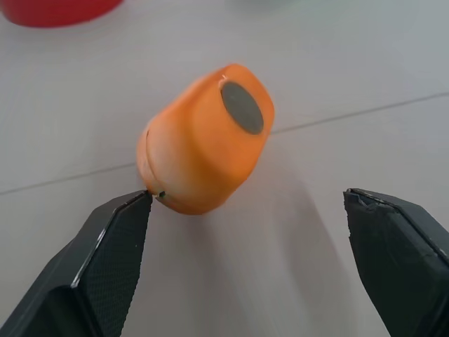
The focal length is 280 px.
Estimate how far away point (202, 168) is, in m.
0.088
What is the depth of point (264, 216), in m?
0.122
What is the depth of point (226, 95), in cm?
10.1
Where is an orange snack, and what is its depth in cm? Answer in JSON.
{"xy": [200, 147], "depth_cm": 8.7}
